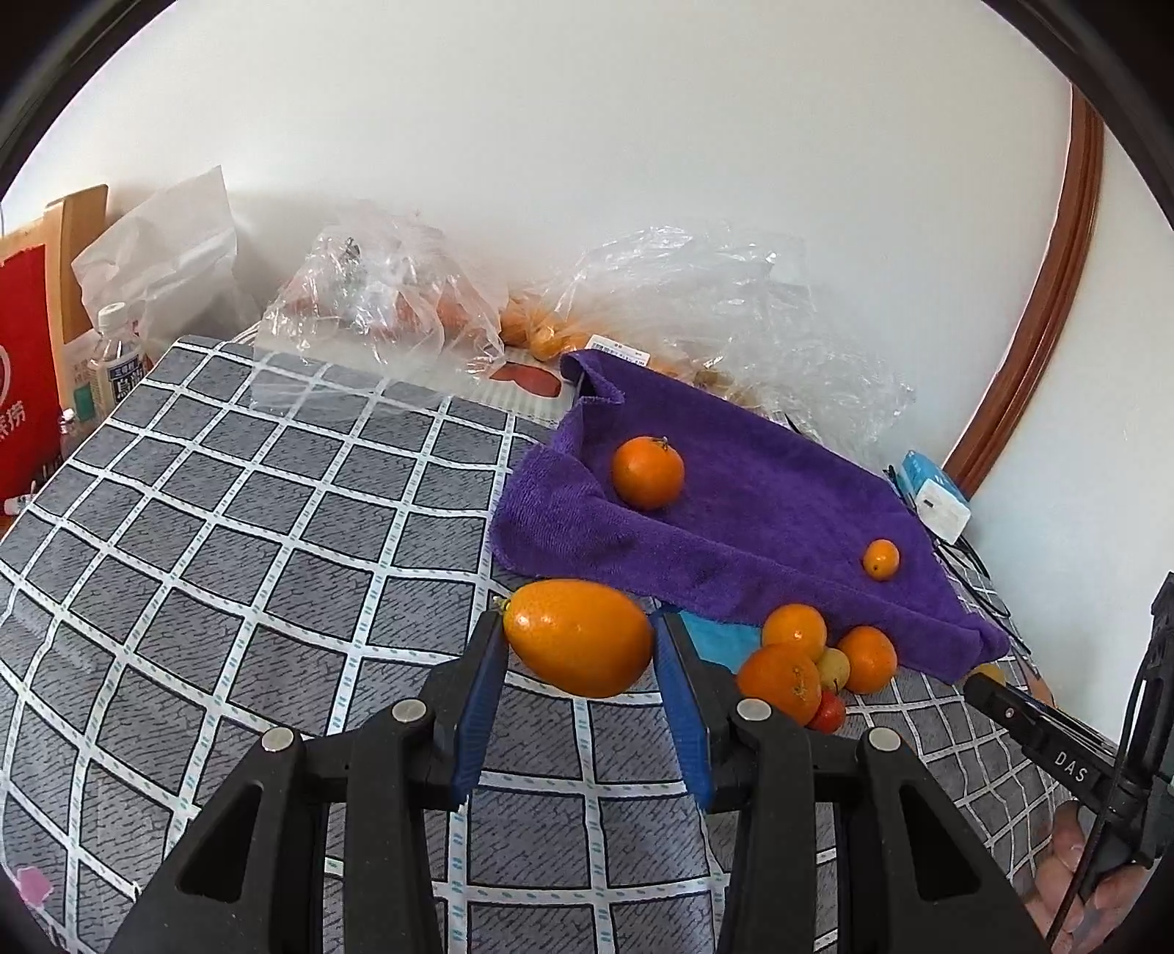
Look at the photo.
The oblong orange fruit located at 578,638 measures 3.9cm across.
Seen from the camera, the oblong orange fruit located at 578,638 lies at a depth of 10.5cm.
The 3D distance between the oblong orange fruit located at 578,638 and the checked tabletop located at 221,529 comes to 16.0cm.
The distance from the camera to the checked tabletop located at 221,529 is 14.8cm.
